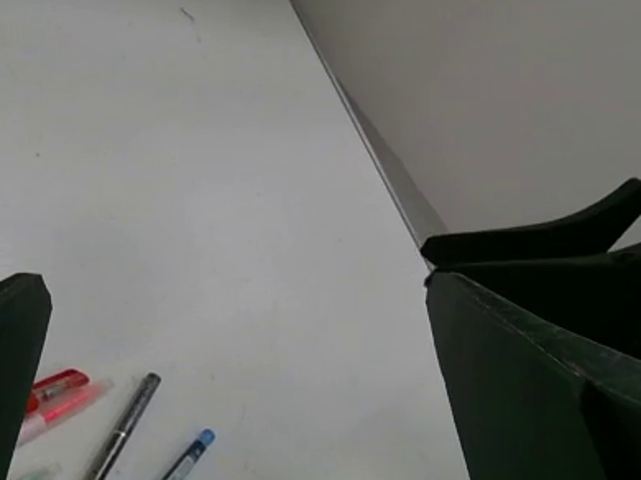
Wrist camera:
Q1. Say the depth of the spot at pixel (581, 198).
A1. 33.2 in

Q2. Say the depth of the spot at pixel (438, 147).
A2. 35.7 in

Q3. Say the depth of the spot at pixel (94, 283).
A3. 15.8 in

